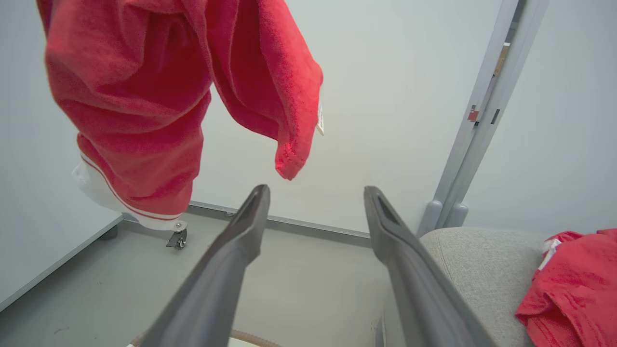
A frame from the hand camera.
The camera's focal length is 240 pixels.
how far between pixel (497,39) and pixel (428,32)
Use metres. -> approx. 0.146 m
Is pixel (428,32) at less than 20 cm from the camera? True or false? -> false
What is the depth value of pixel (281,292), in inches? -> approx. 26.7 in
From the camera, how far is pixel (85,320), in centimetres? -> approx. 56.3 cm
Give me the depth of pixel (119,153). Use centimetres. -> approx. 15.0 cm
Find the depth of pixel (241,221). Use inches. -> approx. 3.5 in
